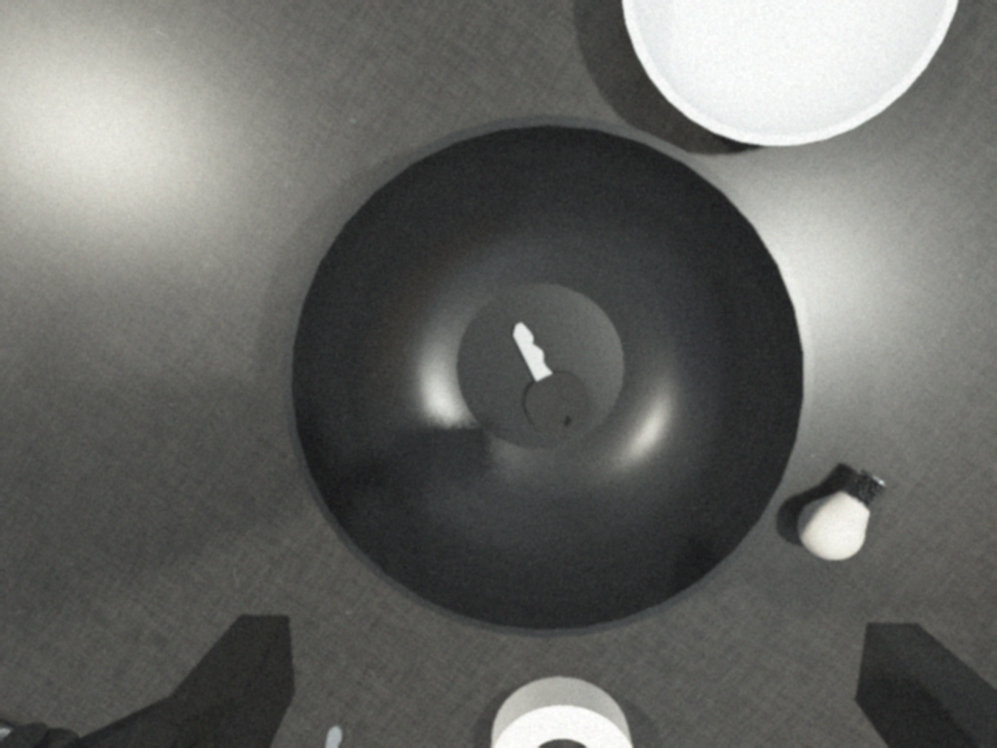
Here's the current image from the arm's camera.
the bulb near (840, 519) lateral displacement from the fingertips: right: 115 millimetres
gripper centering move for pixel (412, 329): left: 49 millimetres and up: 27 millimetres
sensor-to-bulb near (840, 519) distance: 242 millimetres
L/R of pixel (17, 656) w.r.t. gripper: left
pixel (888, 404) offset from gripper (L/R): right: 141 millimetres
